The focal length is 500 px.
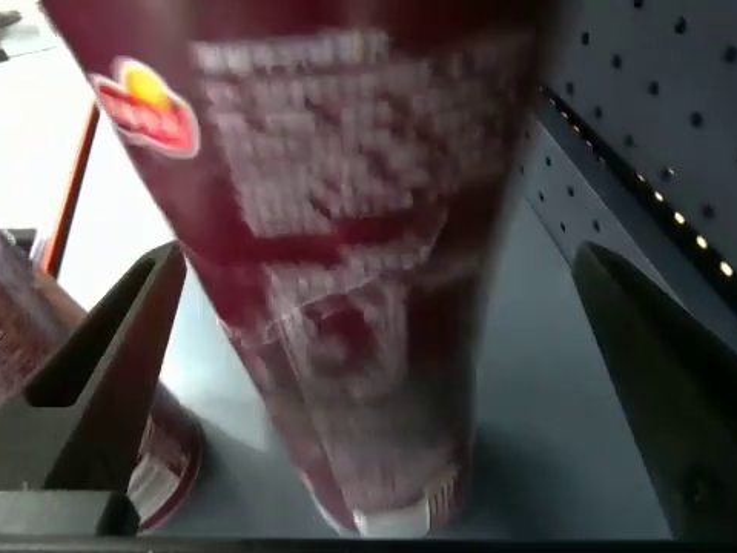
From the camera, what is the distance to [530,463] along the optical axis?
20.4 centimetres

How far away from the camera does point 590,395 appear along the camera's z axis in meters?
0.218

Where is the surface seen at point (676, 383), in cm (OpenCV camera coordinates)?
(5.1, 1.8, 8.6)

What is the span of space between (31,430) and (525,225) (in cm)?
25.9

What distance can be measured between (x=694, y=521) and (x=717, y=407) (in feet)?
0.066

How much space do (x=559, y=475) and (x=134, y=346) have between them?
0.173 metres

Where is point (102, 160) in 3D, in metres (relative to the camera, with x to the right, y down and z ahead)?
(-0.195, -0.085, 0.356)

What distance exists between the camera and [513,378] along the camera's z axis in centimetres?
22.6

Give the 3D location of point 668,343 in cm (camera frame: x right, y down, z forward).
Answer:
(5.2, 1.2, 9.0)

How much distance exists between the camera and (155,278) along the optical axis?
0.102 meters

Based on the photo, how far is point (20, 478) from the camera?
0.204 feet

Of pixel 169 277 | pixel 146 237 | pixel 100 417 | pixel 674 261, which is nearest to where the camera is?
pixel 100 417

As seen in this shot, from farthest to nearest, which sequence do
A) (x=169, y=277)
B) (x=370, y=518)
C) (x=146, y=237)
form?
(x=146, y=237) → (x=370, y=518) → (x=169, y=277)

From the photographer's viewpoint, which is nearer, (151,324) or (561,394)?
(151,324)

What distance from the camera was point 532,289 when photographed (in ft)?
0.839

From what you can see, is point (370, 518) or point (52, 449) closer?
point (52, 449)

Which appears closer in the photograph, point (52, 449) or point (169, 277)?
point (52, 449)

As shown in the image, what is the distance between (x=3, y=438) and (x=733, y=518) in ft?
0.342

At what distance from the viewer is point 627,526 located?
7.42 inches

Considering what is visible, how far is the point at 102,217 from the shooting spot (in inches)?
12.43

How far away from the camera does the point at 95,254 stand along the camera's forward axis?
29.4cm

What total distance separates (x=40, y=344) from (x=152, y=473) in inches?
3.05

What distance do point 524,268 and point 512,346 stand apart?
0.160 feet
